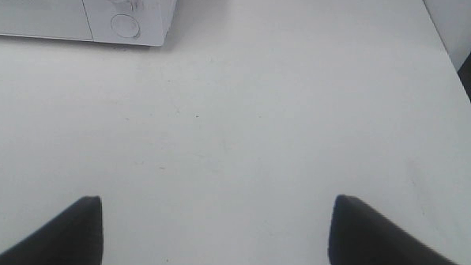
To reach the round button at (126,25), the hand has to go left.
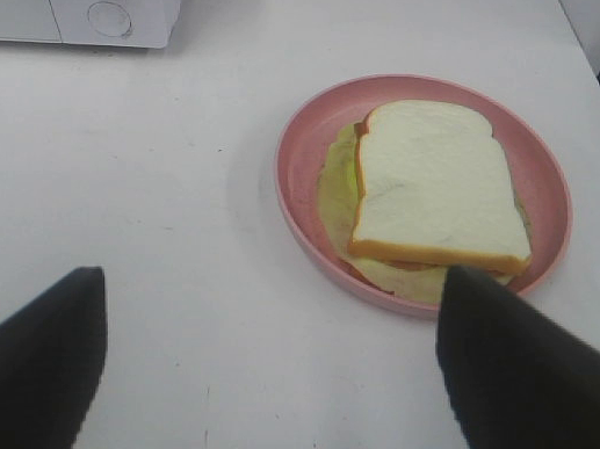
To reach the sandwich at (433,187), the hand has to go right.
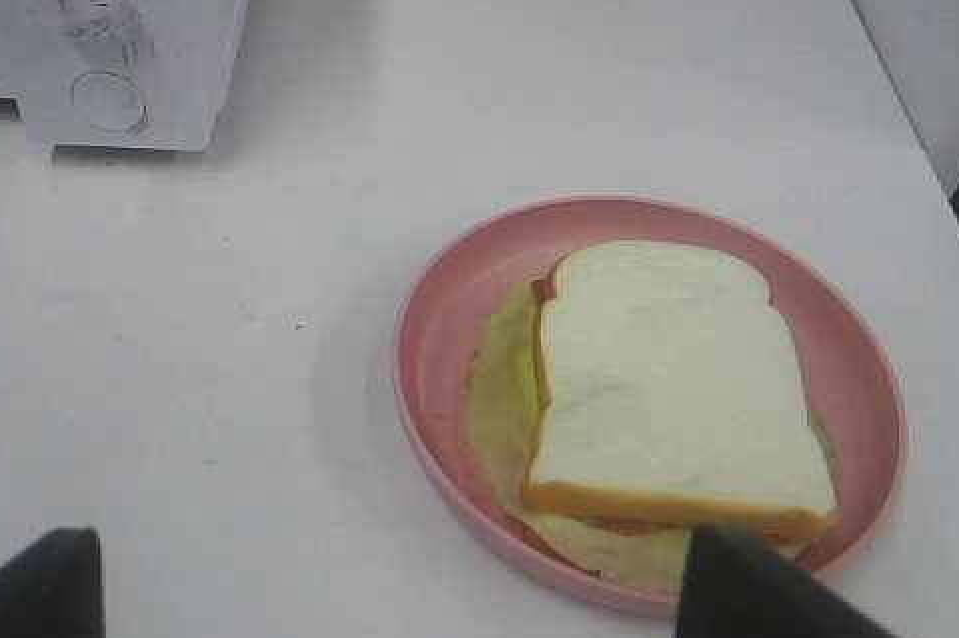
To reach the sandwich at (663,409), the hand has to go right.
